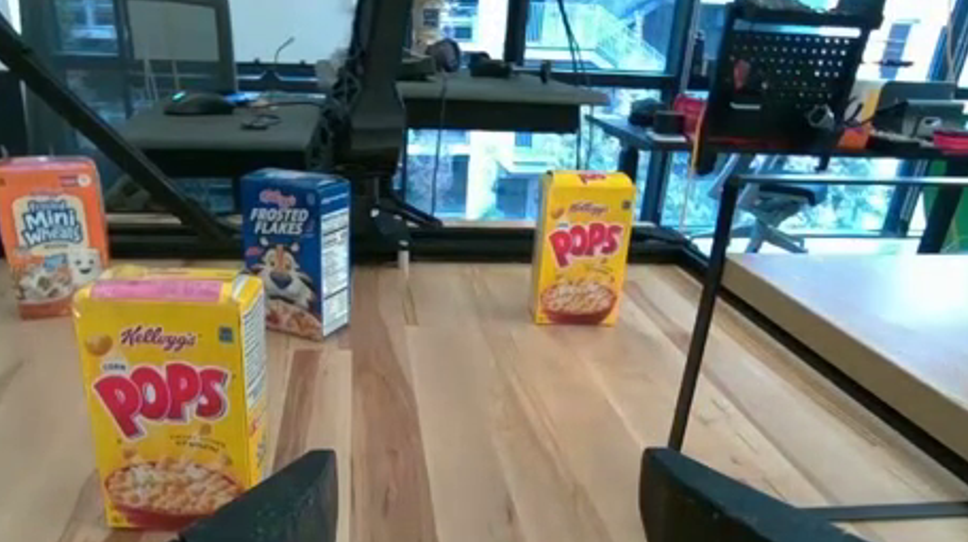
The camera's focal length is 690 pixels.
With respect to the orange-pink cereal box at (43, 188), does the yellow cereal box at (167, 322) appear down or up in the frame? Answer in JSON.
=> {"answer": "down"}
Is it left or right that the orange-pink cereal box at (43, 188) needs to move in order to be horizontally centred in the image? Answer in JSON.
=> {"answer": "right"}
Holding the camera still, in which sideways direction must the yellow cereal box at (167, 322) be moved to be centred in the image? Answer in JSON.
=> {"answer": "right"}
